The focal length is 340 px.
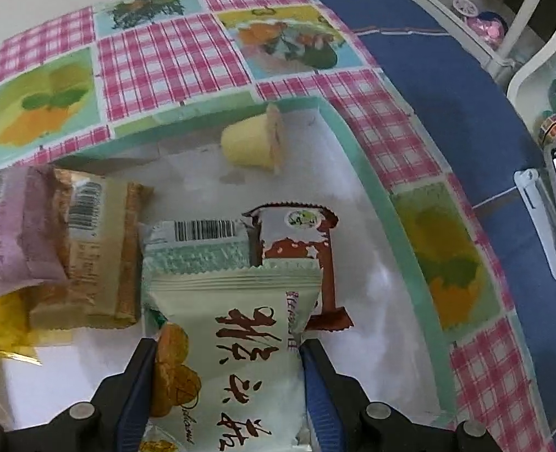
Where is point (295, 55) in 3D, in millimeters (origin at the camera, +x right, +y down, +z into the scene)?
(21, -160, 291)

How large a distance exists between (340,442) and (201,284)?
72 mm

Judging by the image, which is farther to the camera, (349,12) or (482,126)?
(349,12)

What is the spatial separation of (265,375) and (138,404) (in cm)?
4.2

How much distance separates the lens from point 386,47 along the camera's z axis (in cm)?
32.7

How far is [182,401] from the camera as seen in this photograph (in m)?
0.095

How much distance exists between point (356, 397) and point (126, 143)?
20.6cm

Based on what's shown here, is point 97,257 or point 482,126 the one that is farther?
point 482,126

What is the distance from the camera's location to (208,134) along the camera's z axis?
9.13 inches

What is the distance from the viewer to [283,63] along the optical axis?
0.285 metres

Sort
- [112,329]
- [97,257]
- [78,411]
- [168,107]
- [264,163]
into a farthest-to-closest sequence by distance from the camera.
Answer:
[168,107] > [264,163] > [112,329] > [97,257] > [78,411]

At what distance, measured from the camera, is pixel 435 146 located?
0.274m

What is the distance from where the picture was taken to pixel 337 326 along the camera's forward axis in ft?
0.560

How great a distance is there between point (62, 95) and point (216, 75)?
0.141 meters

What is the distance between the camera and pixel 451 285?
0.223 m

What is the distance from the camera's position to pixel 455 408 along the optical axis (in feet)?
0.525

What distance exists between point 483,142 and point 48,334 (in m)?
0.404

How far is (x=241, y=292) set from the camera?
11.7 centimetres

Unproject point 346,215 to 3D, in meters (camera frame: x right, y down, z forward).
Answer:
(0.046, -0.008, 0.227)

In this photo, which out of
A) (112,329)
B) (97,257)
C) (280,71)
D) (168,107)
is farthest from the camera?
(280,71)

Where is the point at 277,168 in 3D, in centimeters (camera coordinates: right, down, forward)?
(0.0, -3.7, 21.6)

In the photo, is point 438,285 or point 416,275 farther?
point 438,285

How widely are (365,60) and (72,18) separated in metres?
0.330
